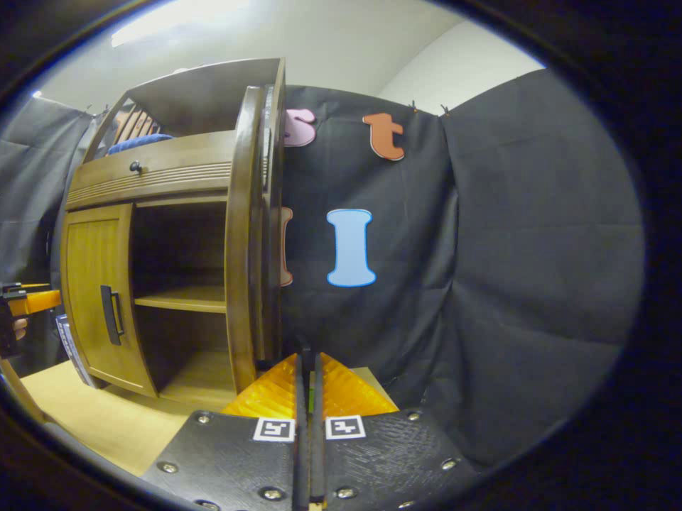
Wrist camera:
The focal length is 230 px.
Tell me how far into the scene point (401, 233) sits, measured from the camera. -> That's 0.912 m.
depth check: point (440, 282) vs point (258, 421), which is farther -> Looks like point (440, 282).
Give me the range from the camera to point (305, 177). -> Around 0.811 m.
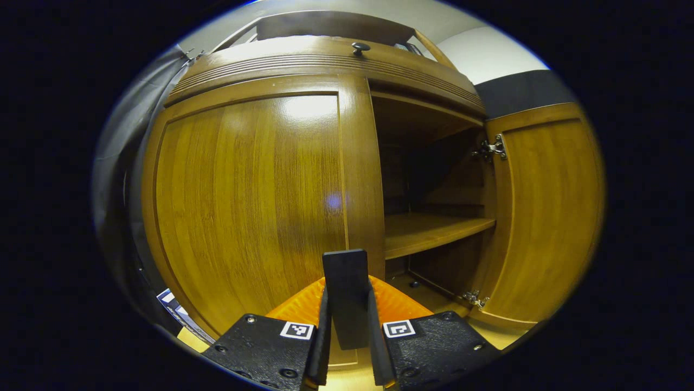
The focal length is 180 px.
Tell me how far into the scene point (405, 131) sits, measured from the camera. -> That's 0.328 m.
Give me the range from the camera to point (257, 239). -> Around 0.127 m.
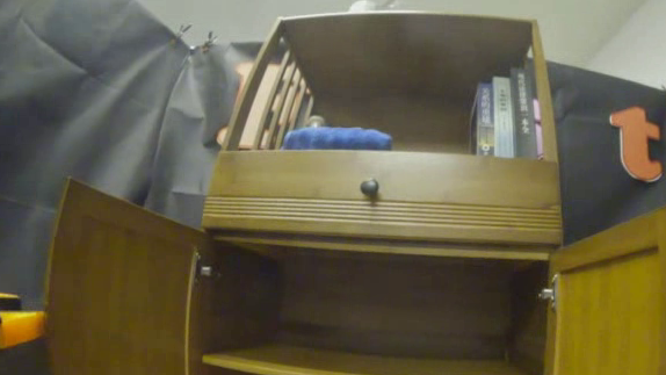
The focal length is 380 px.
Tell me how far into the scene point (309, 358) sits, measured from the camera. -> That's 0.596 m.
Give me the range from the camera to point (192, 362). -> Around 0.457 m.
